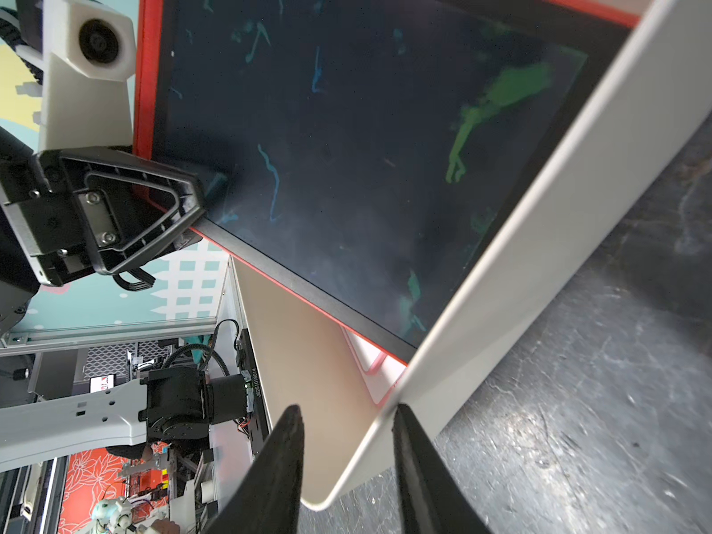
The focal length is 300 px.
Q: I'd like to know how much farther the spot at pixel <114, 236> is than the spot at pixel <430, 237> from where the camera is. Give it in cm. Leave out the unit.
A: 5.1
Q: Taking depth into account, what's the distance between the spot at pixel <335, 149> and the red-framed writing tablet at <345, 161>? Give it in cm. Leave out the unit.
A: 0.6
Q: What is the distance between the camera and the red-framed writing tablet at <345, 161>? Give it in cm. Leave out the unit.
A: 12.0
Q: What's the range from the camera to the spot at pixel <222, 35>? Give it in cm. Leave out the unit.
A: 12.9
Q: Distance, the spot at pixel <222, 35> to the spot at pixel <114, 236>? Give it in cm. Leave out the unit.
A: 11.9
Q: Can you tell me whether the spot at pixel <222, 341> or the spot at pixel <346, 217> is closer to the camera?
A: spot at pixel <346, 217>
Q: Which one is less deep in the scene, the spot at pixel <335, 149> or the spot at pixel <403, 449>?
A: spot at pixel <403, 449>
